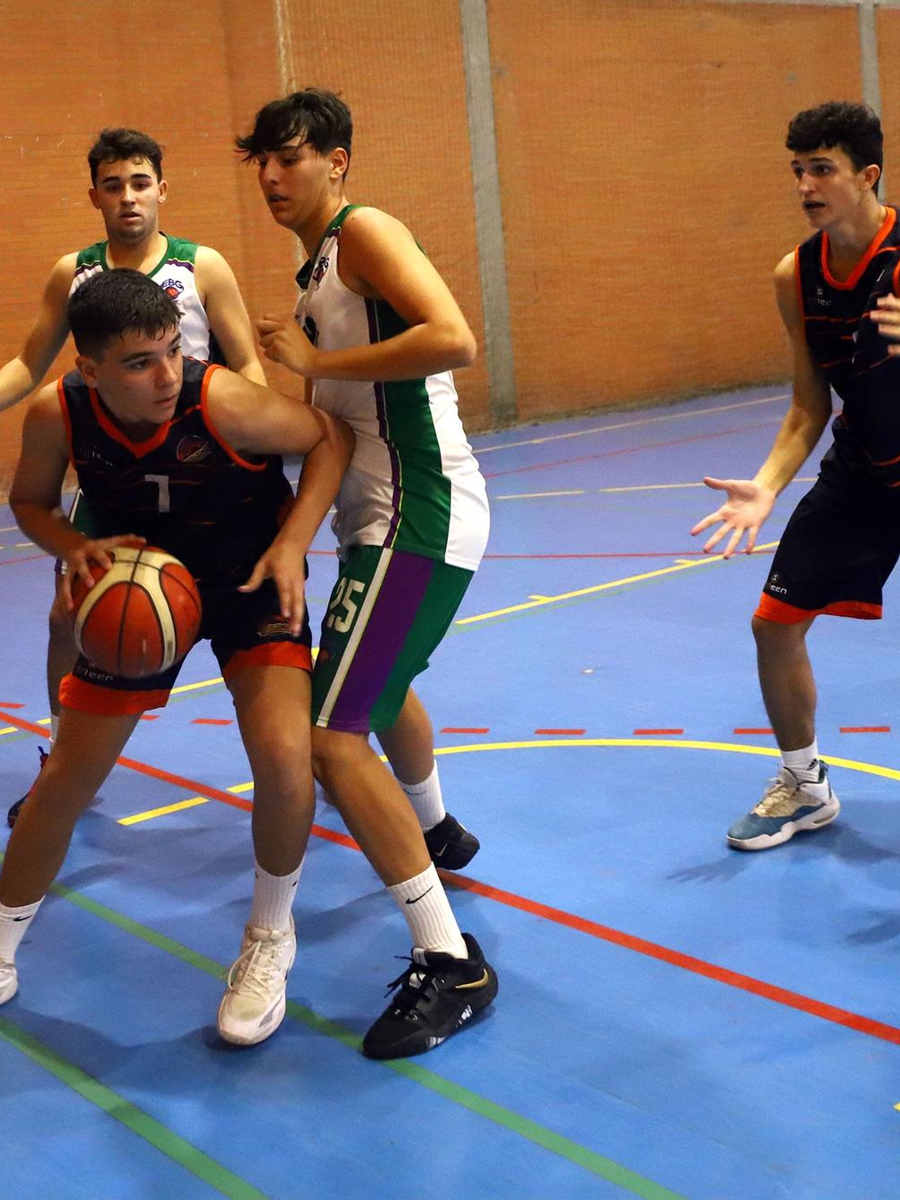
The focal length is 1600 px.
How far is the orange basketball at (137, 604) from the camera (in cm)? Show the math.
Opposite edges: (137, 547), (137, 679)
True span ~ 28.1 cm
Span in pixels = 679 - 547 = 132 px
Depth = focal length * true span / span in pixels = 1600 * 28.1 / 132 = 340.6 cm
